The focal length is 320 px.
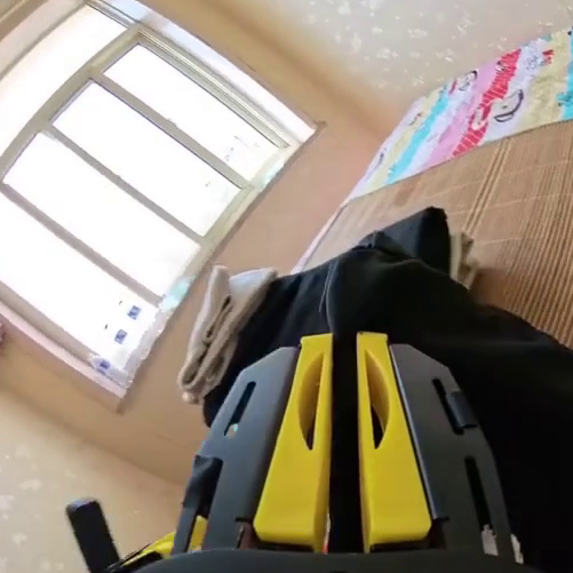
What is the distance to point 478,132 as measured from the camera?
0.88m

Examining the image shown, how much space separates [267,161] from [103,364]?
1.85m

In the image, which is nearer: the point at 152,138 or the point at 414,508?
the point at 414,508

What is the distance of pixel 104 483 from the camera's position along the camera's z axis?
1620mm

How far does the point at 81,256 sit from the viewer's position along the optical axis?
1986 millimetres

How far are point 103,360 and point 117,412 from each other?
356mm

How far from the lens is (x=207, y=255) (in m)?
2.06

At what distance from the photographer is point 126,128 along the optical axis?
2112 millimetres

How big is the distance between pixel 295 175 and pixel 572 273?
77.41 inches

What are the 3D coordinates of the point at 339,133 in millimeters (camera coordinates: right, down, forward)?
(346, -1128, 2217)

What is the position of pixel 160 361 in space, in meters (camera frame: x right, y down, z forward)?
(-0.834, 0.459, 1.985)

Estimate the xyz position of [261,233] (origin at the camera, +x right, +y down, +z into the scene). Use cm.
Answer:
(-16.8, -34.6, 210.6)

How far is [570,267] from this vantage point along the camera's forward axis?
1.182ft

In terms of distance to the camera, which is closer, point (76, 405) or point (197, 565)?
point (197, 565)

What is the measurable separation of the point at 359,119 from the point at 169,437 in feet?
8.74

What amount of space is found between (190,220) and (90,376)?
1253 mm

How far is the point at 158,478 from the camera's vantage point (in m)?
2.00

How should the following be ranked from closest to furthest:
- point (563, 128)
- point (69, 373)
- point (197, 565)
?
point (197, 565), point (563, 128), point (69, 373)

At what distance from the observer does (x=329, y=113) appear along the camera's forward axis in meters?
2.22

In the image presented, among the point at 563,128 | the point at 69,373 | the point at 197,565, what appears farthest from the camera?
the point at 69,373

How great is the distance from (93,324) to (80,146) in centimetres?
125.4

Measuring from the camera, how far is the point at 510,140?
69.7 centimetres
